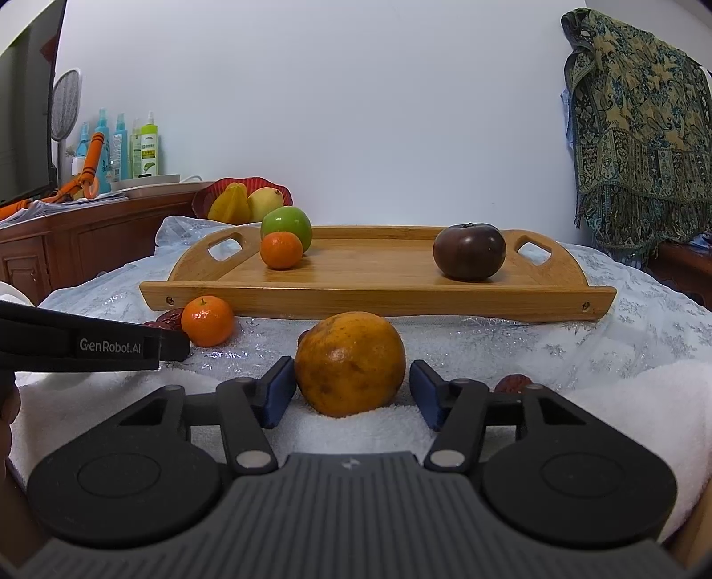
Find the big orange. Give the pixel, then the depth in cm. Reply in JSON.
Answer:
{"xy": [350, 363], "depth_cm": 11.7}

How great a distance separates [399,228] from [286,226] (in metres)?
0.17

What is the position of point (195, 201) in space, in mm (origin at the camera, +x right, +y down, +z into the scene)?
(-334, -175, 631)

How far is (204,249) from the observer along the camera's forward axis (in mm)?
302

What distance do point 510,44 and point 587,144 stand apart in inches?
12.32

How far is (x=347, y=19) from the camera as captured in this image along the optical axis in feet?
2.07

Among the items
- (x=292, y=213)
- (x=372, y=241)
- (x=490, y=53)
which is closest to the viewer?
(x=292, y=213)

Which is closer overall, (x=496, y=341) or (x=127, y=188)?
(x=496, y=341)

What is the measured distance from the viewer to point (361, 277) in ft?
0.95

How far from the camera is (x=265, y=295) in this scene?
0.721ft

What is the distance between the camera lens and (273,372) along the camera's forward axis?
113 millimetres

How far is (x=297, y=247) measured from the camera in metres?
0.31

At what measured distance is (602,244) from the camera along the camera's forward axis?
1.786 ft

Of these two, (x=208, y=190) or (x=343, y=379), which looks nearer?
(x=343, y=379)

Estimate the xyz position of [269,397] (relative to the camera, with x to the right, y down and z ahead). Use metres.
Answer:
(-0.026, 0.035, 0.098)

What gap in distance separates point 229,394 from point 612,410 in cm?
16.1

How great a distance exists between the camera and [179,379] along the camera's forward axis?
0.512ft

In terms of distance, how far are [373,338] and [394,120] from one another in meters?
0.71
